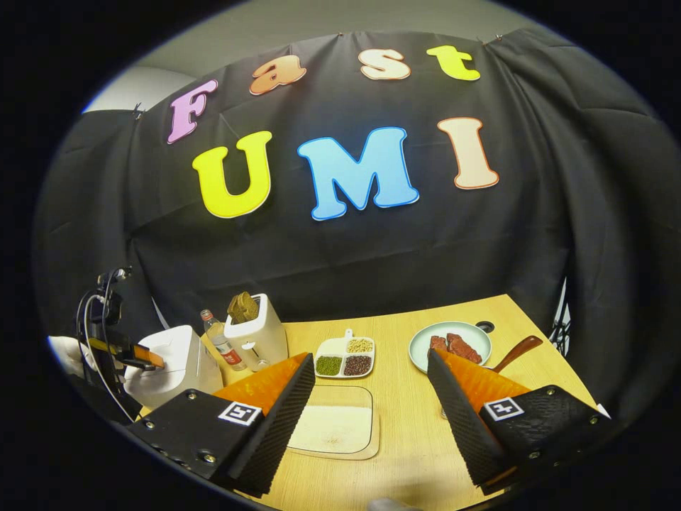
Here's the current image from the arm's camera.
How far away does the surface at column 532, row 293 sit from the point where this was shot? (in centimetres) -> 64.0 cm
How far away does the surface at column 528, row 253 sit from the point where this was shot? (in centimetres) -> 61.9 cm
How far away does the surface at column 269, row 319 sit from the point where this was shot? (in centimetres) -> 54.7 cm
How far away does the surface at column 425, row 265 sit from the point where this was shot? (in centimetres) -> 71.8 cm
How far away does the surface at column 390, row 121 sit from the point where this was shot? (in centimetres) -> 61.2 cm
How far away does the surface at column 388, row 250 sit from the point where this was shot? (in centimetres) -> 71.8 cm
